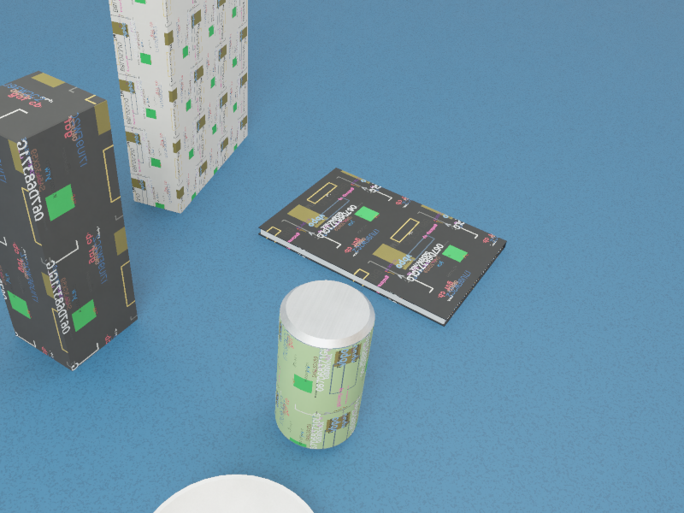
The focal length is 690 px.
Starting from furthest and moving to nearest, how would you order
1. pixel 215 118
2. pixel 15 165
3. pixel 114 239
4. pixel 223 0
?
pixel 215 118 → pixel 223 0 → pixel 114 239 → pixel 15 165

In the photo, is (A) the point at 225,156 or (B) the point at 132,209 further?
(A) the point at 225,156

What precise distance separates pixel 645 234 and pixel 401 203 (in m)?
0.283

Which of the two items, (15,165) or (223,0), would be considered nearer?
(15,165)

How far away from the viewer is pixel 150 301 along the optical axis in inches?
25.02

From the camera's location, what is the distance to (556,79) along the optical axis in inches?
42.79

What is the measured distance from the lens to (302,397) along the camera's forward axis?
0.490m

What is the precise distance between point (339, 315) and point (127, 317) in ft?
0.745

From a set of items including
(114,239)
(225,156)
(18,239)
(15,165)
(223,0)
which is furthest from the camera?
(225,156)

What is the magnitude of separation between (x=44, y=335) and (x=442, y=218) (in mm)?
419

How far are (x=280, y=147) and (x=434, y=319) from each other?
331 mm

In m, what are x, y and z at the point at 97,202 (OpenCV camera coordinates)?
(-0.181, -0.040, 0.511)

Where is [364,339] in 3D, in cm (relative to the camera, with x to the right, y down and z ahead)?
(1.5, 5.5, 46.4)

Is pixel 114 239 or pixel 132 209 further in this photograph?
pixel 132 209

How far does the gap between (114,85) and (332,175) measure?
1.172 ft

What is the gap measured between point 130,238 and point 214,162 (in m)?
0.144

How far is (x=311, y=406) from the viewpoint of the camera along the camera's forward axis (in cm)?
49.3

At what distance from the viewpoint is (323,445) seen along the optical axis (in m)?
0.524

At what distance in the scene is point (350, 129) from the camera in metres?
0.910

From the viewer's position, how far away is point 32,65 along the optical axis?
96.6 cm

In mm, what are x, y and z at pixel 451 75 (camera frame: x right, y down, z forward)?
(168, -279, 1064)

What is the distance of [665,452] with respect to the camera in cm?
55.8

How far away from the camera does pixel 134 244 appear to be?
69.5 centimetres
